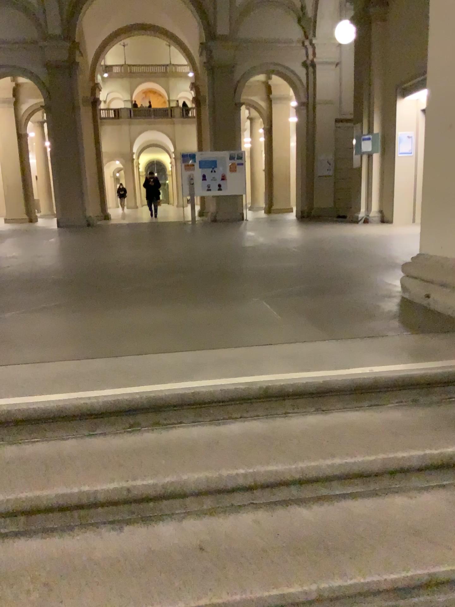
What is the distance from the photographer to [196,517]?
150cm

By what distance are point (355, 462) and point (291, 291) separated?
1960 millimetres

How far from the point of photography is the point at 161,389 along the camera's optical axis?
70.4 inches

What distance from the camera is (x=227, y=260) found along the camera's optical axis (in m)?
4.90

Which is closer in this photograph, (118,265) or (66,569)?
(66,569)

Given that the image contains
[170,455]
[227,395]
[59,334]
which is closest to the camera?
[170,455]

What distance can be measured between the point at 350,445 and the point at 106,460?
777 mm

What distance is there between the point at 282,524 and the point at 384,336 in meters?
1.11

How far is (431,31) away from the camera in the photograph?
2775 millimetres

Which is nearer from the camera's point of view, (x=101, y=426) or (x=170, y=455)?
(x=170, y=455)

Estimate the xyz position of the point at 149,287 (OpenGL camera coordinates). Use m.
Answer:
(-0.58, 0.07, -3.79)

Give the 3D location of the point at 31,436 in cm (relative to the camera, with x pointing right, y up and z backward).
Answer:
(-67, -48, -172)

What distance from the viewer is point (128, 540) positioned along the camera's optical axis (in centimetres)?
141

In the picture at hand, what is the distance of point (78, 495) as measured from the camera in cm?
148

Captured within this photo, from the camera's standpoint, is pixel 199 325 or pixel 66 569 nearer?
pixel 66 569

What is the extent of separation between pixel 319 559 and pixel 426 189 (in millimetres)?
2236

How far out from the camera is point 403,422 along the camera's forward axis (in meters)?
1.76

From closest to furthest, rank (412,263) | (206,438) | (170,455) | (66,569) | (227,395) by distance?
(66,569) < (170,455) < (206,438) < (227,395) < (412,263)

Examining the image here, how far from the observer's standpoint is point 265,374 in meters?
1.87

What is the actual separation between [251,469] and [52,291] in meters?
2.63

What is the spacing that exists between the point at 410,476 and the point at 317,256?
3.46 metres

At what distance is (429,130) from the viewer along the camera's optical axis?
2838 millimetres

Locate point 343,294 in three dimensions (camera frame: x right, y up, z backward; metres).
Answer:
(0.77, 0.02, -3.30)
